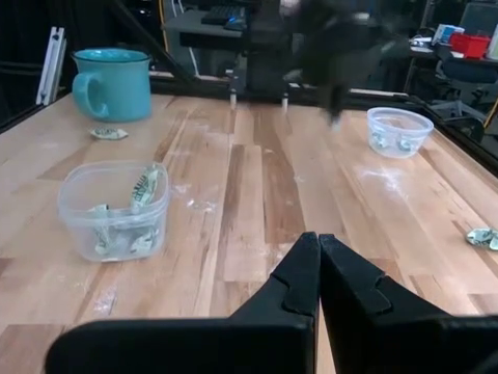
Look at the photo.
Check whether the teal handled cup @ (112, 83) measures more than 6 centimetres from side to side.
Yes
